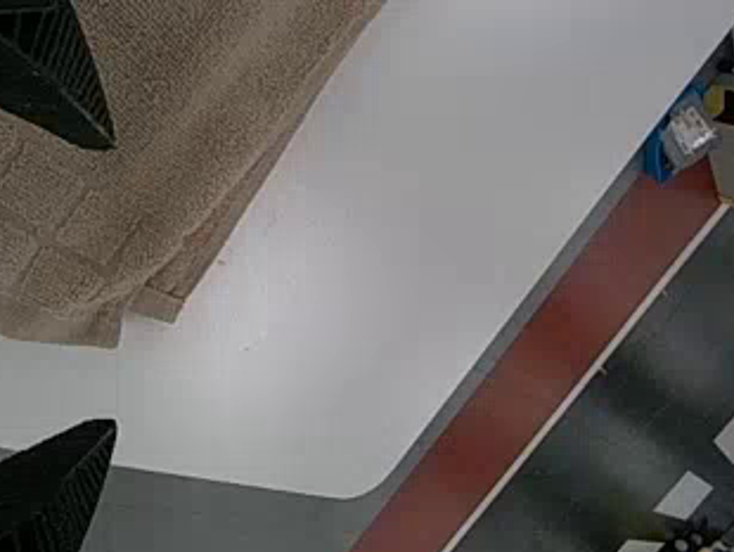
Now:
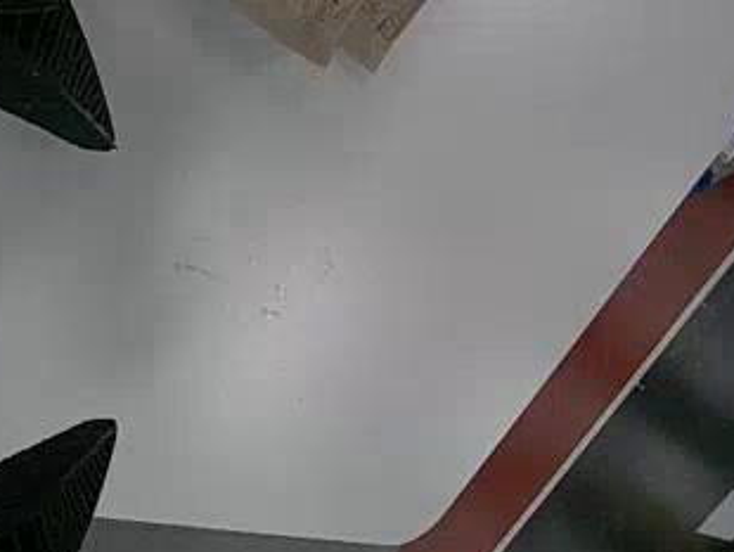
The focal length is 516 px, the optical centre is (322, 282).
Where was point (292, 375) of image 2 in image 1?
[238, 323]
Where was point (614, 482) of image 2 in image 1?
[576, 462]
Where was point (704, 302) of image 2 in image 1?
[665, 289]
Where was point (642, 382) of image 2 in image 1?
[605, 366]
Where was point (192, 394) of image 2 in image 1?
[141, 336]
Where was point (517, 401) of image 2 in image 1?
[461, 361]
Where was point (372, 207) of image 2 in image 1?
[314, 162]
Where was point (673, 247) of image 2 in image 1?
[636, 235]
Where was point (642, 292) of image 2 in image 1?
[606, 279]
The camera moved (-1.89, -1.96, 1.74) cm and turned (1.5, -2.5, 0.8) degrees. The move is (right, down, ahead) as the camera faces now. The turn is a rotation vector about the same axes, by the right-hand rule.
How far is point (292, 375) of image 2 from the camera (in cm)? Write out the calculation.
In image 1: (238, 323)
Lens distortion: small
Without the rotation = (238, 323) rotated by (-1.5, 2.5, -0.8) degrees = (261, 337)
Disparity in y = 337 - 375 = -38 px
Pixels from centre = 337 - 282 = 55 px
Depth = (focal length * move down - pixels from centre * move ahead) / disparity = (516 * (-1.96) - 55 * 1.74) / (-38) = (-1011.36 - 95.7) / (-38) = -1107.06 / (-38) = 29.1 cm
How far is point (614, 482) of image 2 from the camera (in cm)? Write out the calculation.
In image 1: (576, 462)
Lens distortion: small
Without the rotation = (576, 462) rotated by (-1.5, 2.5, -0.8) degrees = (610, 478)
Disparity in x = 610 - 614 = -4 px, too small to triangulate
Depth by eye ~ 323.8 cm
